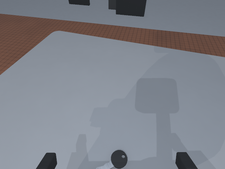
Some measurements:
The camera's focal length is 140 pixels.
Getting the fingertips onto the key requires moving 0.0 inches right, 1.4 inches down and 1.4 inches forward.
